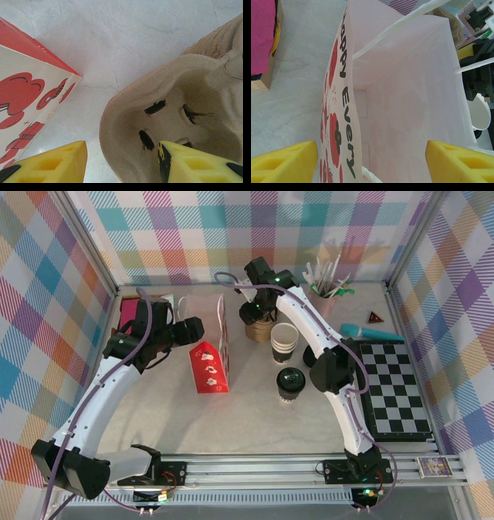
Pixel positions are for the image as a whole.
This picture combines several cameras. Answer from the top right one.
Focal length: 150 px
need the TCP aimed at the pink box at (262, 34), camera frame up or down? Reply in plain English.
In the wrist camera frame, the gripper points at the pink box at (262, 34) by going up.
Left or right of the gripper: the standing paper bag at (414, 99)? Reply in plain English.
The lateral correction needed for the standing paper bag at (414, 99) is to the right.
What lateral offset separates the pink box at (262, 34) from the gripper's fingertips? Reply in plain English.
To line the gripper up with the pink box at (262, 34), it needs to move 21.2 centimetres left.
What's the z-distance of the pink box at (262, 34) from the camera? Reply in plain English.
Looking through the camera, the pink box at (262, 34) is about 29.0 centimetres away.
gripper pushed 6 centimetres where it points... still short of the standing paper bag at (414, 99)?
Yes.
